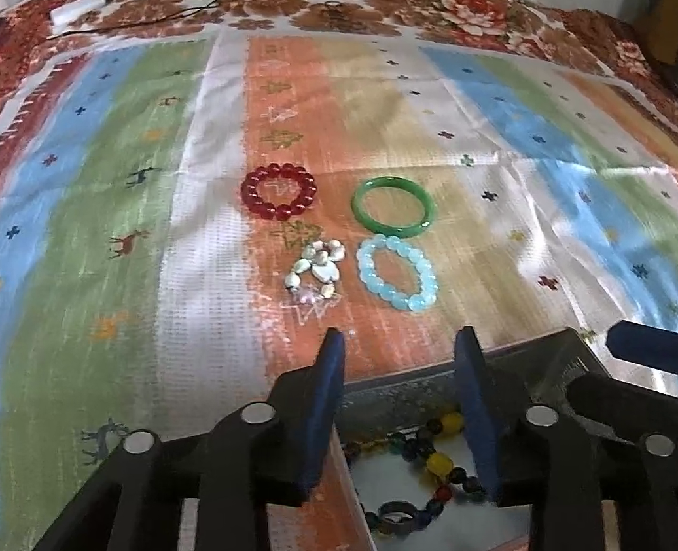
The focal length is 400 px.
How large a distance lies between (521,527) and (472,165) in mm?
351

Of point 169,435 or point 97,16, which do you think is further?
point 97,16

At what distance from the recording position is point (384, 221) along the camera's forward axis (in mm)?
343

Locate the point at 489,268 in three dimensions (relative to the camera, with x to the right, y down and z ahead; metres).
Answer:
(0.122, -0.005, 0.313)

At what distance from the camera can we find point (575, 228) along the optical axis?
35.9cm

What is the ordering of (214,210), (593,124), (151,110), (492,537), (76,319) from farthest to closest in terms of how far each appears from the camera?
(593,124)
(151,110)
(214,210)
(76,319)
(492,537)

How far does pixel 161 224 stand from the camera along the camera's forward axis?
308mm

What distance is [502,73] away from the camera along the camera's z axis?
63.8cm

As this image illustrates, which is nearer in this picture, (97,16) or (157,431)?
(157,431)

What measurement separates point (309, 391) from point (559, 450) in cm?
5.7

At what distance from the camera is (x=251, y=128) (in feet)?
1.366

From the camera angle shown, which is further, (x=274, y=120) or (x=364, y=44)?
(x=364, y=44)

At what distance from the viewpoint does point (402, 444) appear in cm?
21.4

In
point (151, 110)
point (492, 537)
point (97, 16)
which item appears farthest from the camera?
point (97, 16)

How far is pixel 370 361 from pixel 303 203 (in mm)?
158

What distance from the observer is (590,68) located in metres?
0.813

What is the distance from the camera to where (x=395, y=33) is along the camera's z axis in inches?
27.65

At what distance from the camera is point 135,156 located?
1.193ft

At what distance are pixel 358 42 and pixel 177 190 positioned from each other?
48.3 centimetres

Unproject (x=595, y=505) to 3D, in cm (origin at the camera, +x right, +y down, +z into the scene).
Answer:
(4.0, 4.0, 4.8)

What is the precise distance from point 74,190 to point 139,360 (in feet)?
0.693

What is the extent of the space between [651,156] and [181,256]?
70.8cm

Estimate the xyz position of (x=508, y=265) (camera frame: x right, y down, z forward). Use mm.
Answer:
(141, -7, 315)
